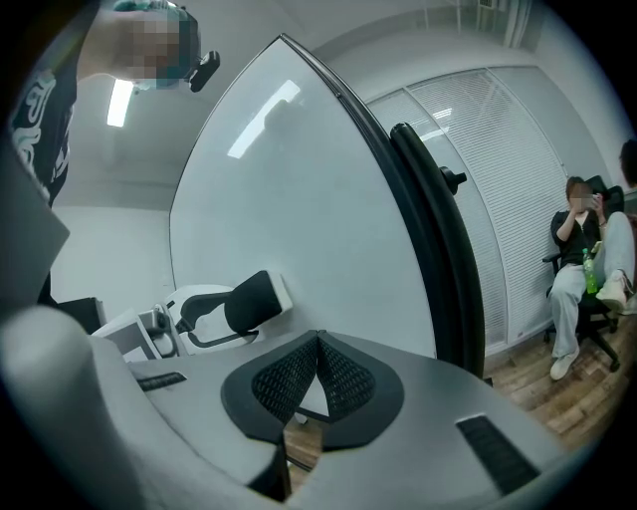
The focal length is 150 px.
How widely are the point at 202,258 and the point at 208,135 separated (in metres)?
0.390

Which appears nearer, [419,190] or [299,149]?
[419,190]

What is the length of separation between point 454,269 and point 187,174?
2.668 ft

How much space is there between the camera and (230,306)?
0.181m

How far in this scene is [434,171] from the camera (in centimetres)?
8.3

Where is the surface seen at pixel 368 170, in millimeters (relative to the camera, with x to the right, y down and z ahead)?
(44, -73, 118)

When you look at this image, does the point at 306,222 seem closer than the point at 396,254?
No

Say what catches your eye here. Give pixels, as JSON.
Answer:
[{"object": "seated person", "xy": [583, 263]}]

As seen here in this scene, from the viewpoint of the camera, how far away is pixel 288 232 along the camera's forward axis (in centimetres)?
16.8

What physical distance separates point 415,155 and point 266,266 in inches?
7.71

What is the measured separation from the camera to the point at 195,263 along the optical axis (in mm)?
371

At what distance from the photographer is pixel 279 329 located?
0.187m

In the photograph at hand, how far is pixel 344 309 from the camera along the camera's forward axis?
137 mm

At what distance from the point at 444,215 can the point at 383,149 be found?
74 millimetres

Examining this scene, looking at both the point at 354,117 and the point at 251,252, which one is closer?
the point at 354,117

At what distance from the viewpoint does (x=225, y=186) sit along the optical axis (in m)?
0.250

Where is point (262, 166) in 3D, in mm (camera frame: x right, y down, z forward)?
(-81, -126, 190)

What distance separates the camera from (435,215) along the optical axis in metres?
0.089
